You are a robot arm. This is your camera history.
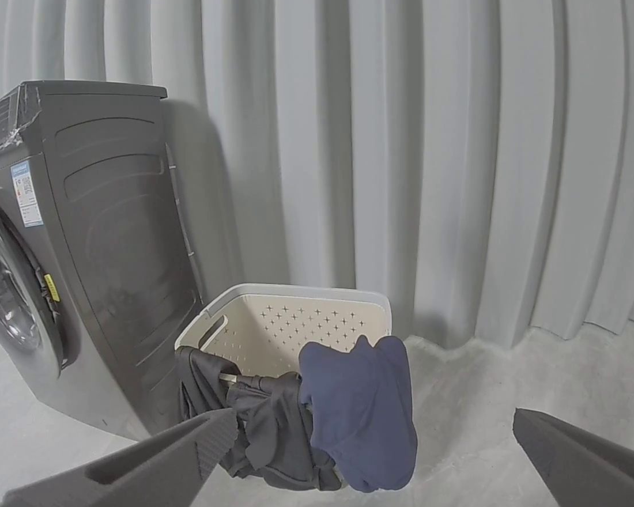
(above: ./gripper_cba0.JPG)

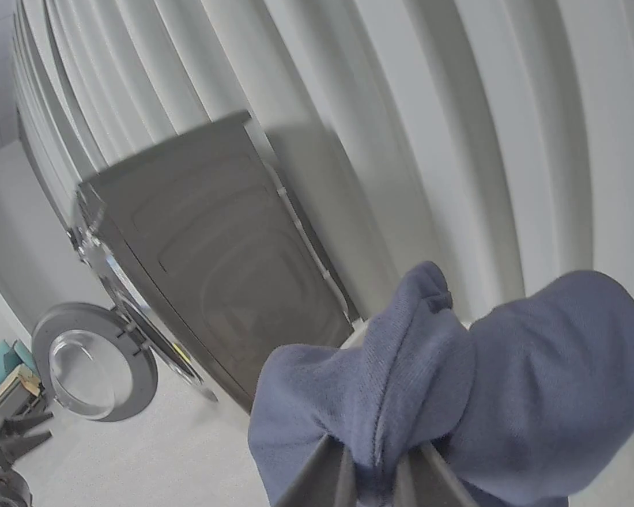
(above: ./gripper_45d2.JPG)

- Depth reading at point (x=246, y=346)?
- approximately 62 centimetres
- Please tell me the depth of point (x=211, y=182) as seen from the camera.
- approximately 61 centimetres
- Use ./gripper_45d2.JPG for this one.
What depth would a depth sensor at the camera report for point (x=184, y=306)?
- approximately 54 centimetres
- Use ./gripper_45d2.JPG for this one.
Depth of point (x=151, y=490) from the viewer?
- approximately 88 centimetres
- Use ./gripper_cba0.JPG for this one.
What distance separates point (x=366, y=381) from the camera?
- approximately 39 centimetres
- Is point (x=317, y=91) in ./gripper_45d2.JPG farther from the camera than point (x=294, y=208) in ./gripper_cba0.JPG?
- nope
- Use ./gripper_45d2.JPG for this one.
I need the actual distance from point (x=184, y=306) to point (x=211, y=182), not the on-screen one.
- approximately 25 centimetres
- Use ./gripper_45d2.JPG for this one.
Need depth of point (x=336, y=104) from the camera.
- approximately 62 centimetres
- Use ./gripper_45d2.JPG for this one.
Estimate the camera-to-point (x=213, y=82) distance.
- approximately 82 centimetres
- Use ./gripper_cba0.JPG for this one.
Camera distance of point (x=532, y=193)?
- approximately 66 centimetres
